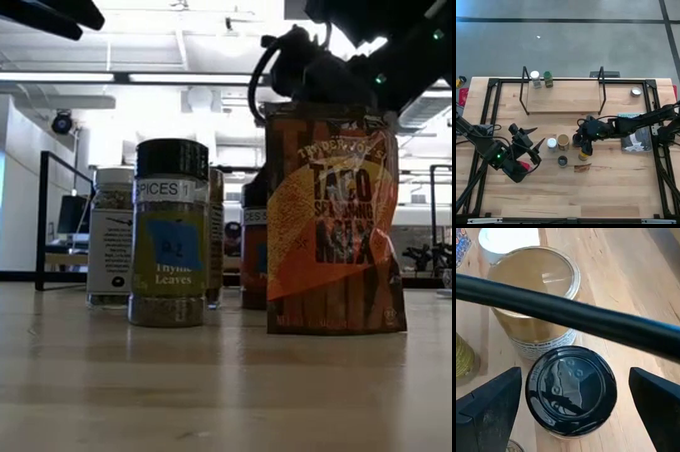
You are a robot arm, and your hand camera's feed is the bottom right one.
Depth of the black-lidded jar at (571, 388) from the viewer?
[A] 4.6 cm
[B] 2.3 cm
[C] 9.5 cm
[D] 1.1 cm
C
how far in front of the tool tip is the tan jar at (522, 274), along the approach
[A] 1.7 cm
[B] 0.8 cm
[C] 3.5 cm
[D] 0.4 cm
C
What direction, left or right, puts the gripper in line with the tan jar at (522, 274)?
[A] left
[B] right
A
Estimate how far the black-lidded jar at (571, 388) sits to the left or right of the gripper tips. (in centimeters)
left by 0.4 cm
